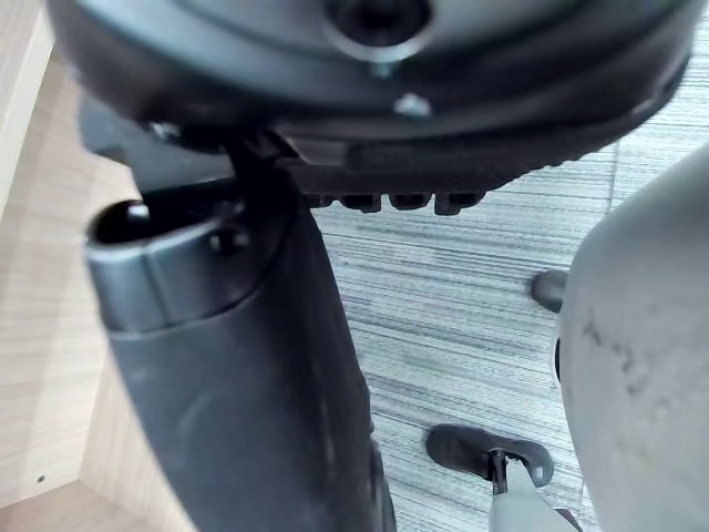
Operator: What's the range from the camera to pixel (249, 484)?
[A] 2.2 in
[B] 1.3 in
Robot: [A]
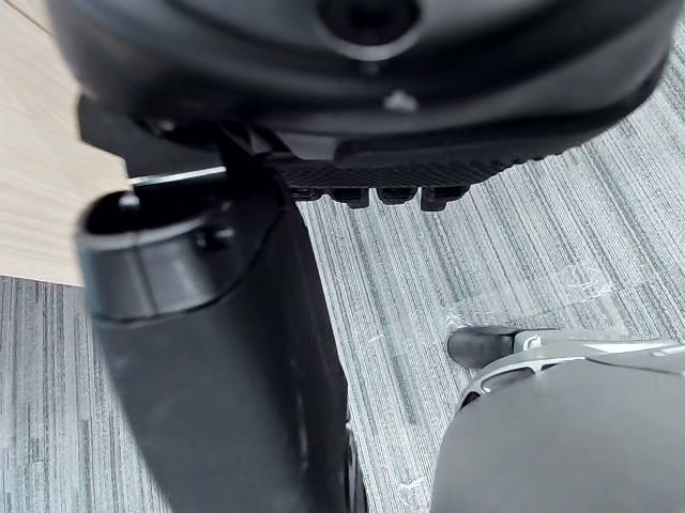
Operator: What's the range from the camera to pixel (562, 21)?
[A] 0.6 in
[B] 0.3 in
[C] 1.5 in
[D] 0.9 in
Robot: [C]
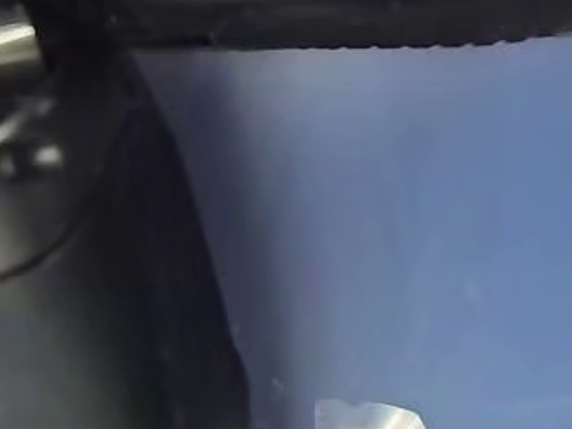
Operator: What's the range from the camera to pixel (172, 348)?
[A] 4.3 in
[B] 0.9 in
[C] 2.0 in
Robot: [C]
